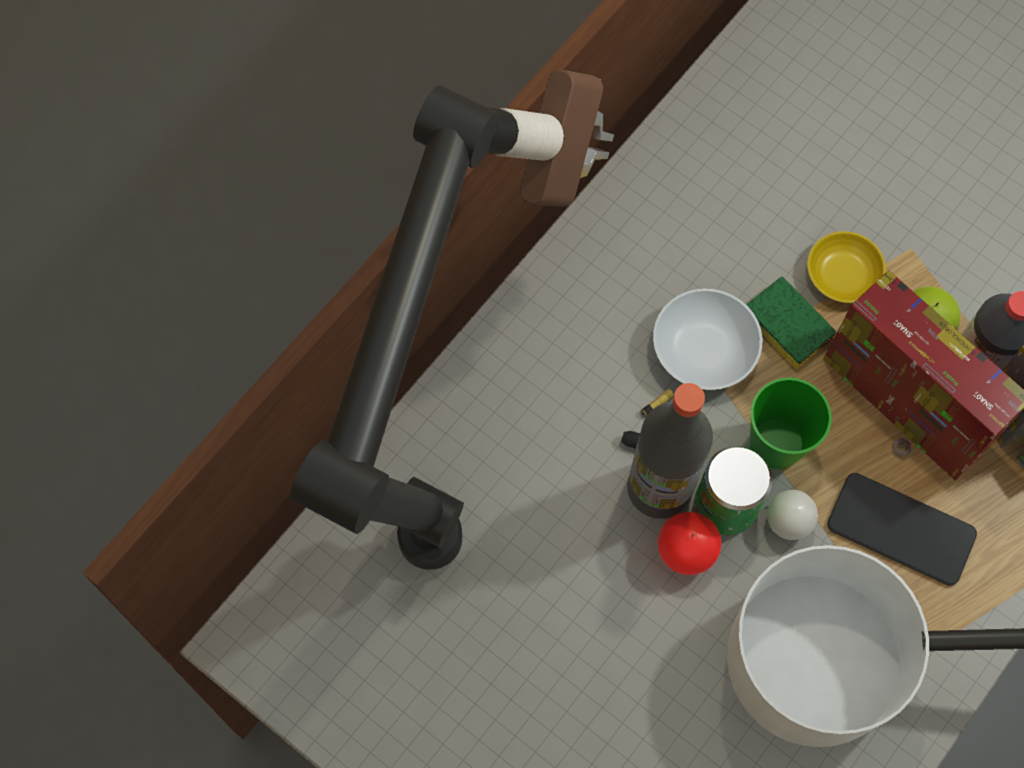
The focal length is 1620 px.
Prompt: Estimate depth: the bowl located at (845, 265). (in metres)
Response: 1.98 m

Prompt: Distance from camera to the spot at (175, 414): does it exceed 5 m?
Response: no

Prompt: Which one's further back, the spot at (338, 424) or the phone located at (902, 529)?
Response: the phone located at (902, 529)

Prompt: Is it the case that the ball located at (792, 514) is closer to the camera than the spot at (274, 36)?
Response: yes

Prompt: Which of the two, the spot at (85, 96) or the can located at (733, 489), is further from the camera?
Response: the spot at (85, 96)

